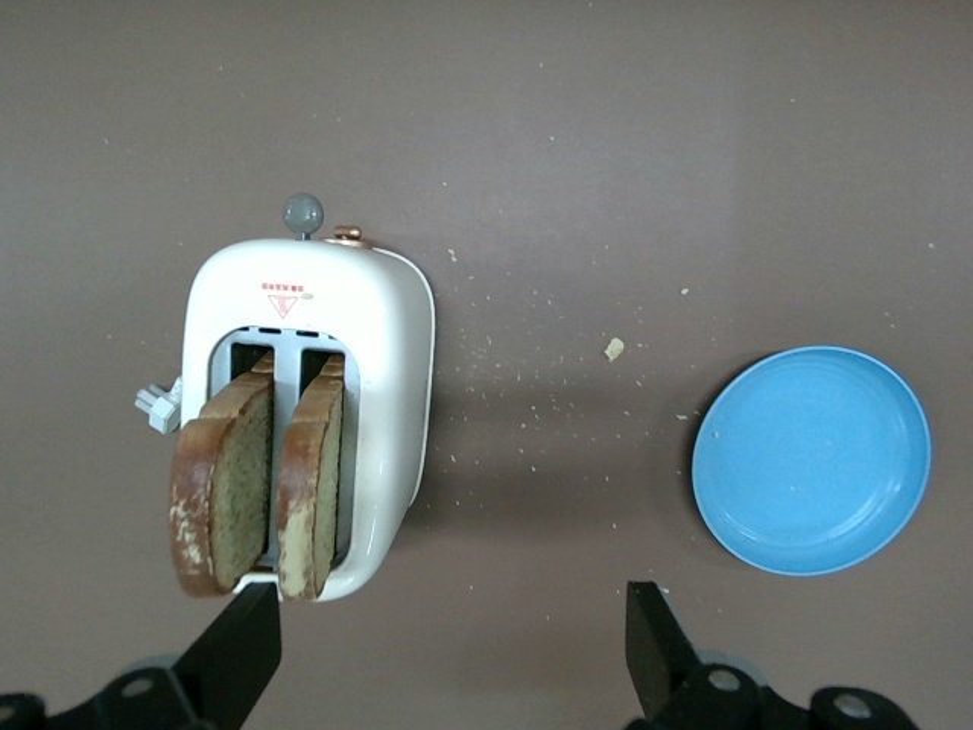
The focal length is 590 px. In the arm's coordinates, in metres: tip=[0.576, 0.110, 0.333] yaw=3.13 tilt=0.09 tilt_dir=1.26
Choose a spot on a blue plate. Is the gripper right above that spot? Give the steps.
Blue plate: pixel (809, 461)
Spot straight below the gripper: (490, 375)
Offset right in the picture ≈ 0.274 m
Offset up in the picture ≈ -0.079 m
Picture right, in the arm's axes = (cos(yaw), sin(yaw)) = (cos(3.13), sin(3.13)) = (-1.000, 0.012)
Picture up, in the arm's axes = (-sin(yaw), cos(yaw)) = (-0.012, -1.000)
Move = offset right · picture right + offset up · picture up = 0.274 · (-1.000, 0.012) + (-0.079) · (-0.012, -1.000) = (-0.273, 0.082) m
Target = tip + move = (0.576, 0.110) + (-0.273, 0.082) = (0.303, 0.192) m
Length of the move = √((-0.273)² + 0.082²) = 0.285 m
Lined up (within 0.02 m)? 0.285 ≥ 0.02, so no
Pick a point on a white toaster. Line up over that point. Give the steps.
White toaster: pixel (388, 367)
Spot straight below the gripper: (490, 375)
Offset right in the picture ≈ -0.053 m
Offset up in the picture ≈ 0.034 m
Picture right, in the arm's axes = (cos(yaw), sin(yaw)) = (cos(3.13), sin(3.13)) = (-1.000, 0.012)
Picture up, in the arm's axes = (-sin(yaw), cos(yaw)) = (-0.012, -1.000)
Move = offset right · picture right + offset up · picture up = -0.053 · (-1.000, 0.012) + 0.034 · (-0.012, -1.000) = (0.053, -0.035) m
Target = tip + move = (0.576, 0.110) + (0.053, -0.035) = (0.629, 0.075) m
Length of the move = √(0.053² + (-0.035)²) = 0.064 m
Lined up already (within 0.02 m)? 0.064 ≥ 0.02, so no
